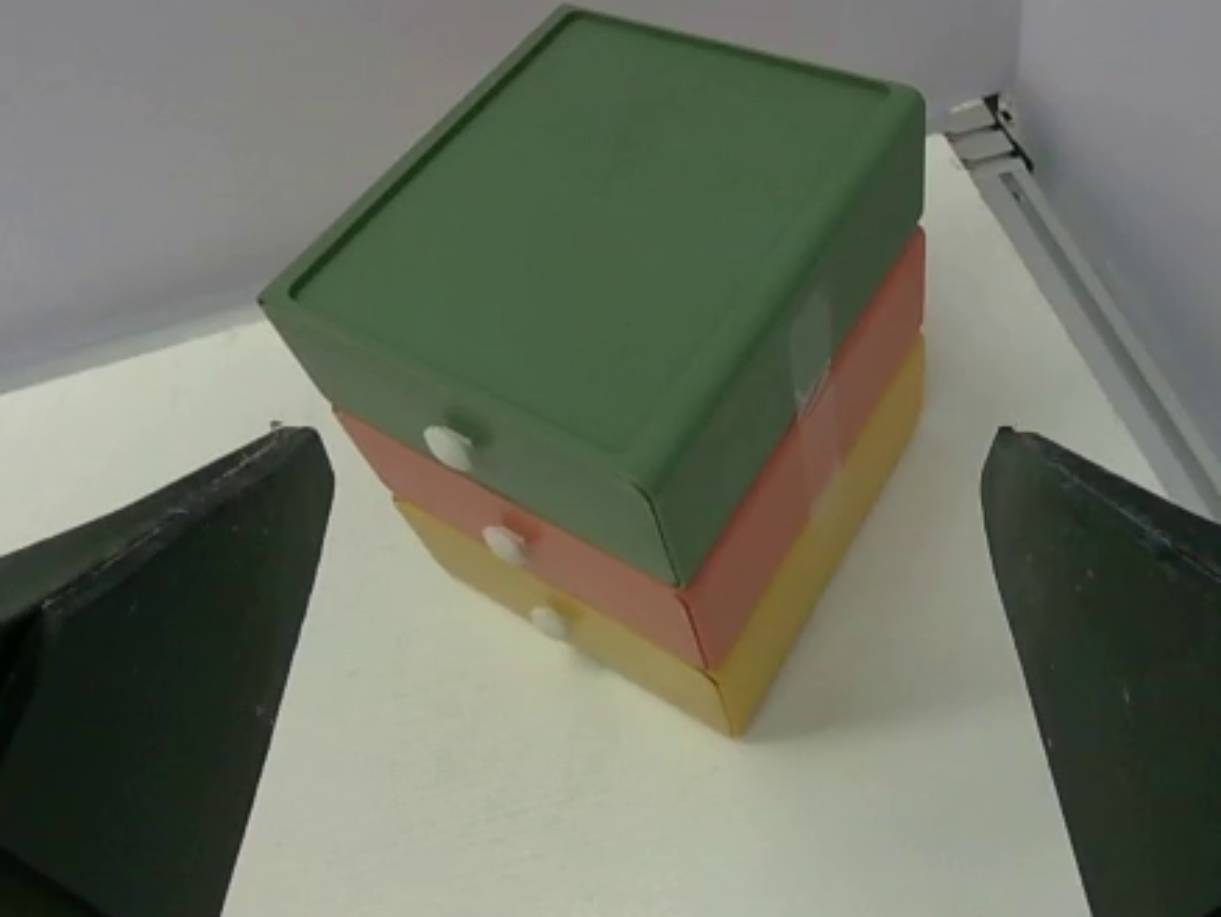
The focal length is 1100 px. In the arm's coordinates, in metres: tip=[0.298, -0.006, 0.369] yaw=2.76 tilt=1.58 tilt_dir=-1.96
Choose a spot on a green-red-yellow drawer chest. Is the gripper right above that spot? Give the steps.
Green-red-yellow drawer chest: at (603, 221)
Going straight down, the gripper lands: below the picture
Error right in the picture ~ -0.048 m
Error up in the picture ~ 0.213 m
Picture right, in the arm's axes = (cos(yaw), sin(yaw)) = (cos(2.76), sin(2.76)) = (-0.928, 0.372)
Picture up, in the arm's axes = (-sin(yaw), cos(yaw)) = (-0.372, -0.928)
Move = error right * picture right + error up * picture up = -0.048 * (-0.928, 0.372) + 0.213 * (-0.372, -0.928) = (-0.035, -0.216) m
Target = tip + move = (0.298, -0.006) + (-0.035, -0.216) = (0.263, -0.222) m
Distance to move = sqrt((-0.035)**2 + (-0.216)**2) = 0.219 m
Lined up (within 0.02 m)? 0.219 >= 0.02, so no
